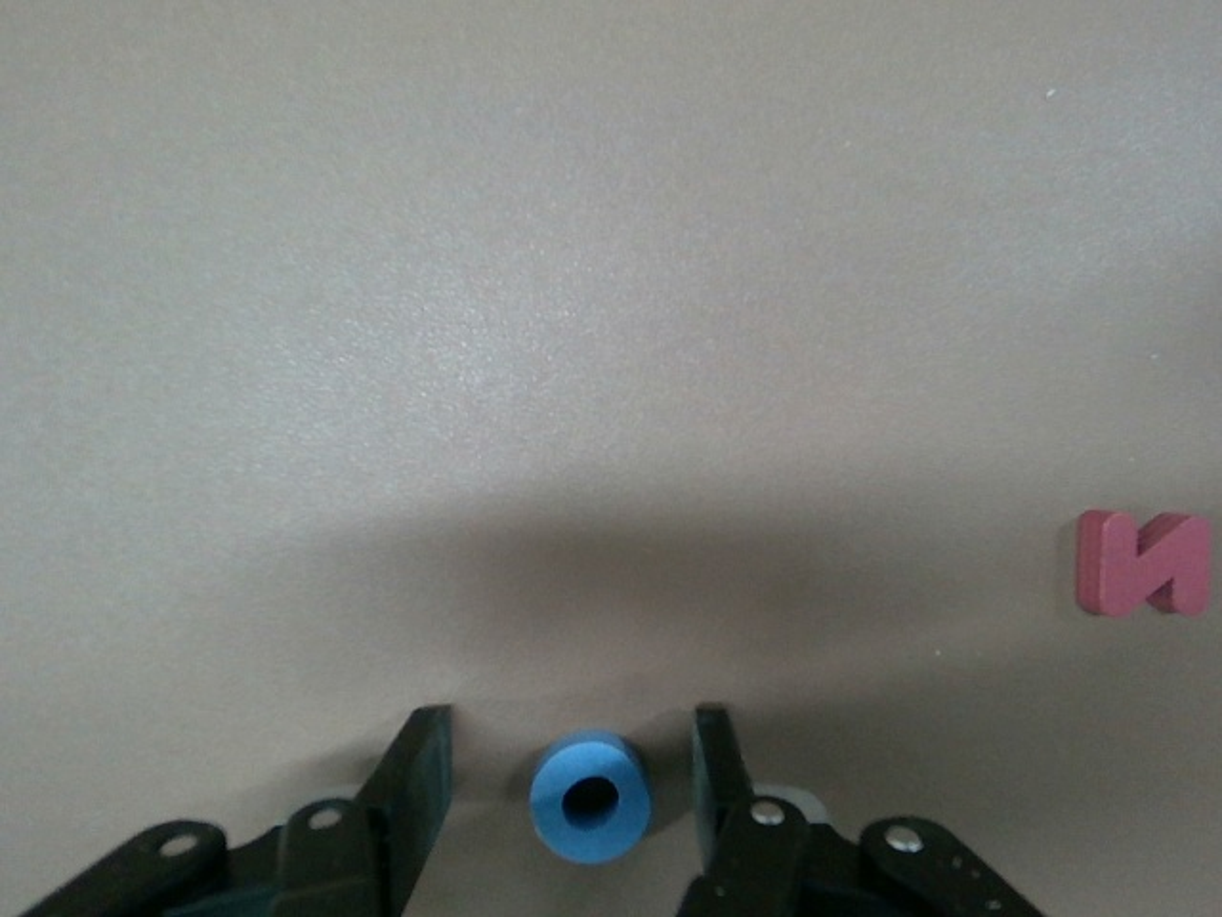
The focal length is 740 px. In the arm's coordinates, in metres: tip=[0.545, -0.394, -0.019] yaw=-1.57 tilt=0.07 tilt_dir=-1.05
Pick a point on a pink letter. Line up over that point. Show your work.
Pink letter: at (1159, 562)
Going straight down, the gripper lands at: (570, 746)
Error right in the picture: about 0.129 m
Error up in the picture: about 0.040 m
Picture right, in the arm's axes = (cos(yaw), sin(yaw)) = (cos(-1.57), sin(-1.57)) = (0.001, -1.000)
Picture up, in the arm's axes = (-sin(yaw), cos(yaw)) = (1.000, 0.001)
Move = error right * picture right + error up * picture up = 0.129 * (0.001, -1.000) + 0.040 * (1.000, 0.001) = (0.040, -0.129) m
New position = tip + move = (0.545, -0.394) + (0.040, -0.129) = (0.585, -0.523) m
Distance to move = sqrt(0.040^2 + (-0.129)^2) = 0.135 m
Already lined up (within 0.02 m)? 0.135 >= 0.02, so no
